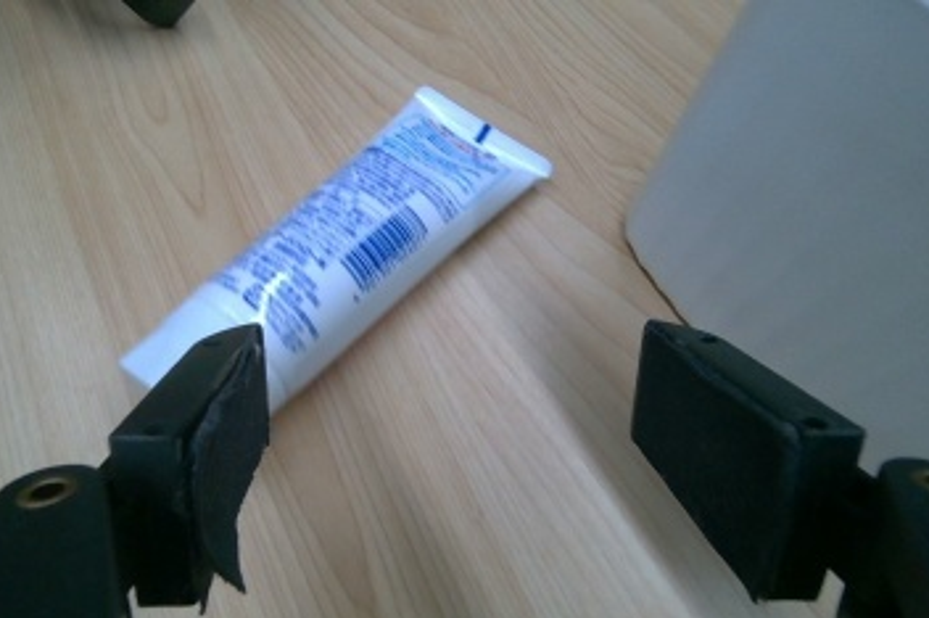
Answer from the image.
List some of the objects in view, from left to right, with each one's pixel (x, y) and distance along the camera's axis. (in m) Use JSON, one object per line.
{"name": "black plastic object", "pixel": [180, 466], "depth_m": 0.082}
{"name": "white toothpaste tube", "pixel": [436, 172], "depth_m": 0.193}

